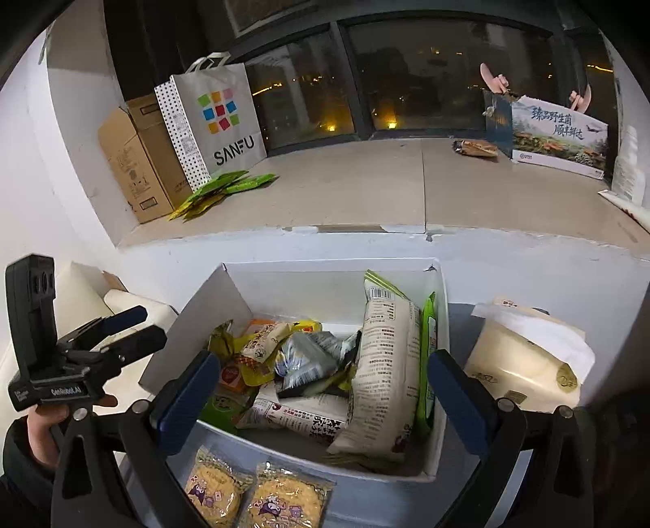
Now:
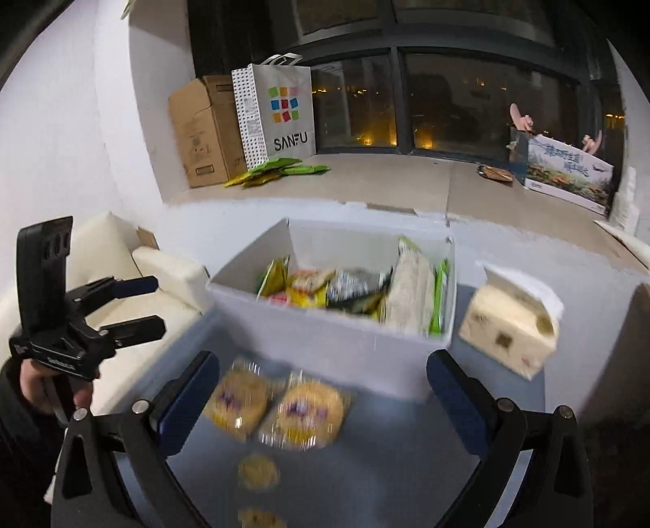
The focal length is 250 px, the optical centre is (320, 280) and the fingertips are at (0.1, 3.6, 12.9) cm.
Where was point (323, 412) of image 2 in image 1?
[297, 510]
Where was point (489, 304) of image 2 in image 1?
[495, 357]
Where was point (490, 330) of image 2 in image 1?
[498, 387]
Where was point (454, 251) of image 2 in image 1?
[441, 280]
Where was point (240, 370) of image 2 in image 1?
[206, 461]
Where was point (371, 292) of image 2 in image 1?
[327, 373]
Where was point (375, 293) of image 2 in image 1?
[336, 372]
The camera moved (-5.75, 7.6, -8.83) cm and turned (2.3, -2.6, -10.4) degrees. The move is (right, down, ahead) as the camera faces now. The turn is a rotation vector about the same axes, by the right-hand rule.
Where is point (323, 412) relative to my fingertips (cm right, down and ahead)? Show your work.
Same point in image 1: (297, 510)
Lens distortion: too large to triangulate
Depth by eye ≈ 24.3 cm
Right of the camera ≈ 0.3 cm
Down from the camera ≈ 14.2 cm
Offset = (right, down, depth) − fingertips = (0.3, 14.2, 24.3) − (0.1, 3.6, 12.9) = (0.2, 10.6, 11.4) cm
Between the fingers? no
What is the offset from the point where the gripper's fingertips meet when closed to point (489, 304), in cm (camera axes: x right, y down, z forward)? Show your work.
Same point in image 1: (495, 357)
Lens distortion: too large to triangulate
Depth by eye ≈ 25.5 cm
Right of the camera ≈ 20.7 cm
Down from the camera ≈ 2.9 cm
Offset = (right, down, depth) − fingertips = (20.7, 2.9, 25.5) − (0.1, 3.6, 12.9) = (20.6, -0.7, 12.6) cm
Between the fingers? no
